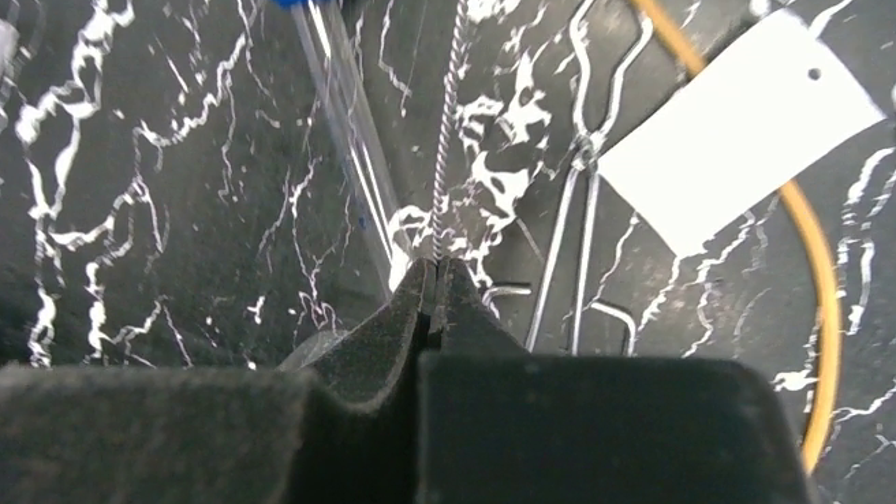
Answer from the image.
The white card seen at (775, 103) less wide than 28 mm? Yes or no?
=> no
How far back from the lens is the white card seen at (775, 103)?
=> 239 mm
